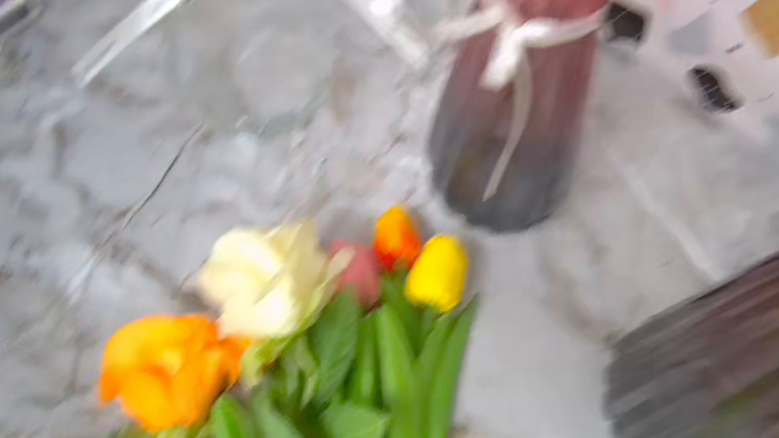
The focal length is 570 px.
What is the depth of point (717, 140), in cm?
45.9
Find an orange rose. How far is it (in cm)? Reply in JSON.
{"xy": [172, 366], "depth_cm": 29.4}
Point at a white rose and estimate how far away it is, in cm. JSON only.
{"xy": [267, 278], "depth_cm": 28.6}
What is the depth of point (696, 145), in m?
0.452
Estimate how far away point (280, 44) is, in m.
0.455
